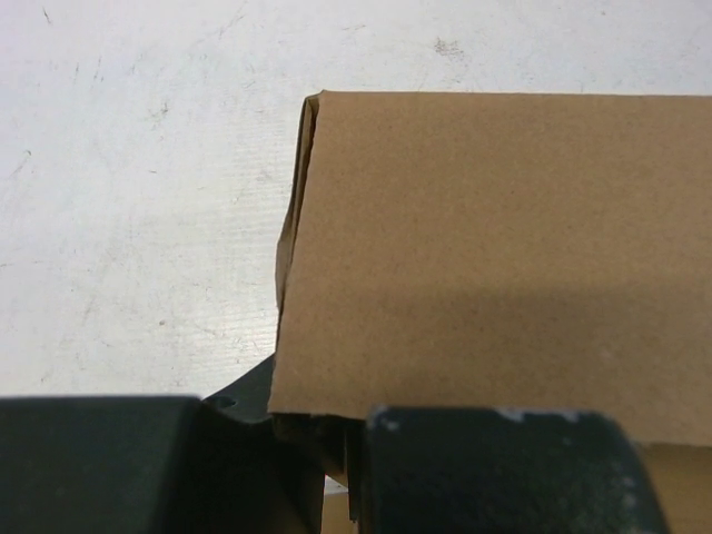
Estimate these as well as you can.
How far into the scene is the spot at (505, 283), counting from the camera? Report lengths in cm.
7.5 cm
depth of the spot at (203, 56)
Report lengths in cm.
30.3 cm
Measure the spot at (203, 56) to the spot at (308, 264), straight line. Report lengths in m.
0.289 m
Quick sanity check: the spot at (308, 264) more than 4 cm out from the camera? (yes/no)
yes
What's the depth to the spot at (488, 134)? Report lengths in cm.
8.9 cm
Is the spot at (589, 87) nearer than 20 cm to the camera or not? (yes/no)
no
